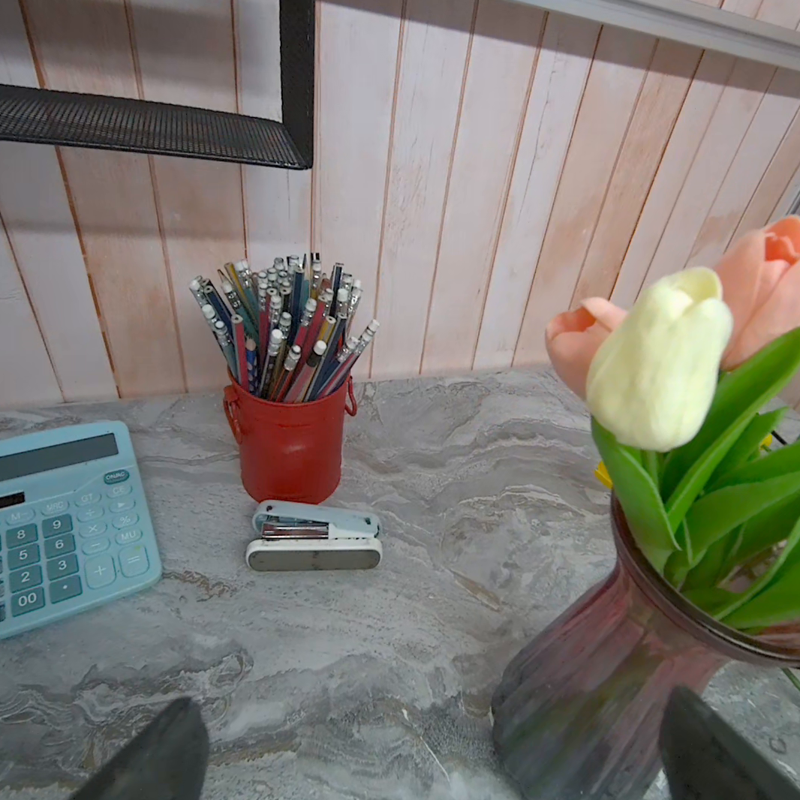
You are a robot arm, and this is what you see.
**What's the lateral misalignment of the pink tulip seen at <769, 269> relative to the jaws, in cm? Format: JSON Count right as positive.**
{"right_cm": 9.4}

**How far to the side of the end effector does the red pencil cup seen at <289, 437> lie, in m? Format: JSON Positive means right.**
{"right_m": -0.112}

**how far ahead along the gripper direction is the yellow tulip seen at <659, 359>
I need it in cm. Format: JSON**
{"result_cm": 5.7}

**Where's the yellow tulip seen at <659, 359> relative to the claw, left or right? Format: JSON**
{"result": "right"}

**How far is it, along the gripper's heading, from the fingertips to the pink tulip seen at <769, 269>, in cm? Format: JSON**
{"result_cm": 8.2}

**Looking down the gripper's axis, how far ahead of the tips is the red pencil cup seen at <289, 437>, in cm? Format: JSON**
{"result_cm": 28.4}

